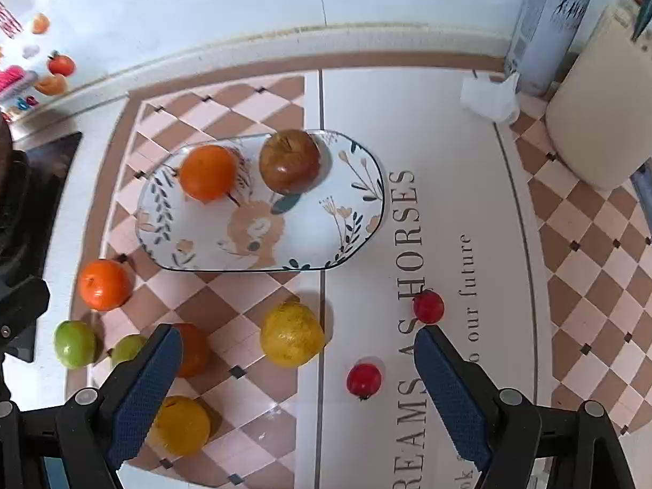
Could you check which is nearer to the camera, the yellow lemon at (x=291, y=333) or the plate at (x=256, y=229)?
The yellow lemon sits closer.
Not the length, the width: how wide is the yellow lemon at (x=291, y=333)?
It's about 5.3 cm across.
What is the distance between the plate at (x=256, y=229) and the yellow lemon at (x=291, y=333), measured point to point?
Estimated: 12.9 cm.
